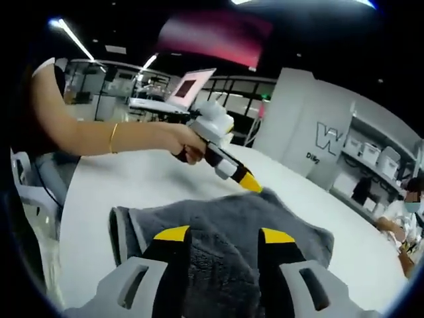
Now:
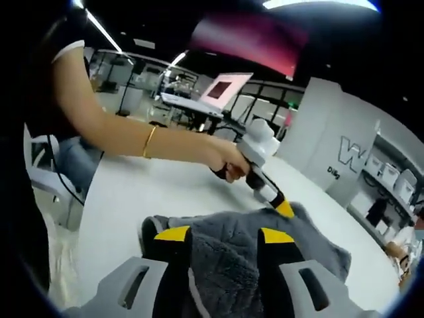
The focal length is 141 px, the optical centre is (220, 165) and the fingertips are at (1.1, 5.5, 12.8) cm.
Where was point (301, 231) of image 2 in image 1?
[272, 215]
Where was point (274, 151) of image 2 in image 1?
[229, 128]
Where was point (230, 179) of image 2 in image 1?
[191, 161]
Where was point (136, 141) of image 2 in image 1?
[102, 138]
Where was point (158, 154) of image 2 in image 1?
[122, 147]
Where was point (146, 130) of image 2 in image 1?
[110, 127]
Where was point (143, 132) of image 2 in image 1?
[107, 129]
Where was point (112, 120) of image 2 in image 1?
[82, 124]
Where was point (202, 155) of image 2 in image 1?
[160, 140]
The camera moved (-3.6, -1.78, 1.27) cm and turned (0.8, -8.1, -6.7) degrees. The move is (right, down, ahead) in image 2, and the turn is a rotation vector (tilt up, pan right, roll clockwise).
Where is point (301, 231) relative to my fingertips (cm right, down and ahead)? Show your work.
Match in image 1: (272, 215)
Lens distortion: too large to triangulate
Depth by eye ≈ 22.7 cm
Right of the camera ≈ 16.5 cm
Down from the camera ≈ 13.3 cm
Offset = (right, down, depth) - fingertips = (16.5, 13.3, 22.7) - (1.1, 5.5, 12.8) = (15.4, 7.8, 9.9) cm
Between the fingers? no
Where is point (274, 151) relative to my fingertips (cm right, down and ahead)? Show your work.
Match in image 1: (229, 128)
Lens distortion: too large to triangulate
Depth by eye ≈ 24.7 cm
Right of the camera ≈ 10.1 cm
Down from the camera ≈ -2.7 cm
Offset = (right, down, depth) - fingertips = (10.1, -2.7, 24.7) - (1.1, 5.5, 12.8) = (9.0, -8.2, 11.9) cm
Between the fingers? no
